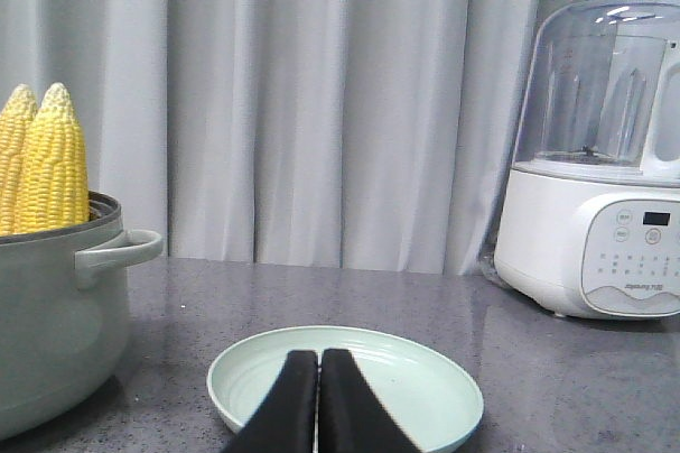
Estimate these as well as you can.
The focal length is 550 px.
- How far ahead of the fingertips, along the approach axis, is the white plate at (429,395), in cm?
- I'd say 25.0cm.
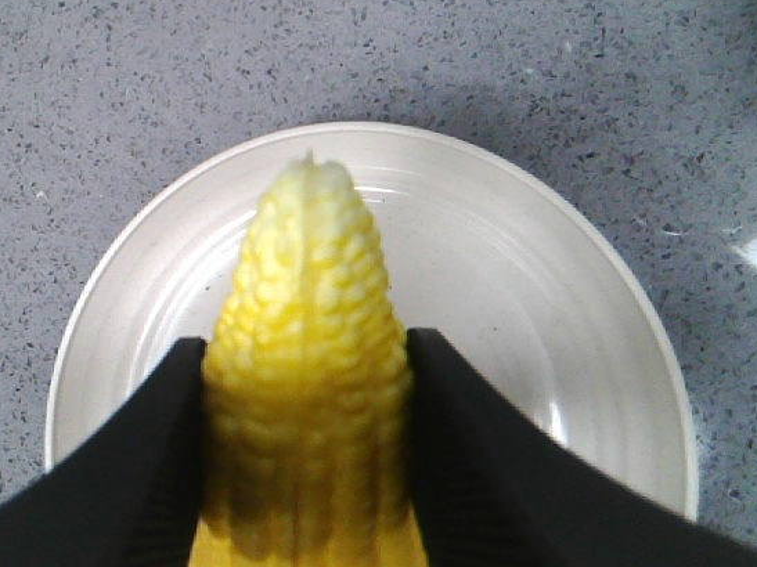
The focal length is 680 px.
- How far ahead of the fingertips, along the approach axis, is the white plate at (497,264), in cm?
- I'd say 9.4cm.
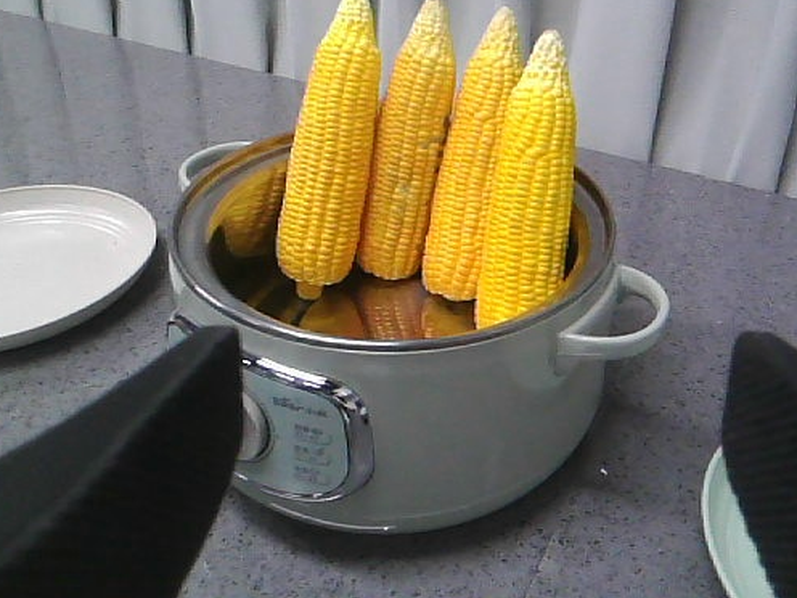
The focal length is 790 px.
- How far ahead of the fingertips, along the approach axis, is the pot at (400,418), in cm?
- I'd say 19.0cm.
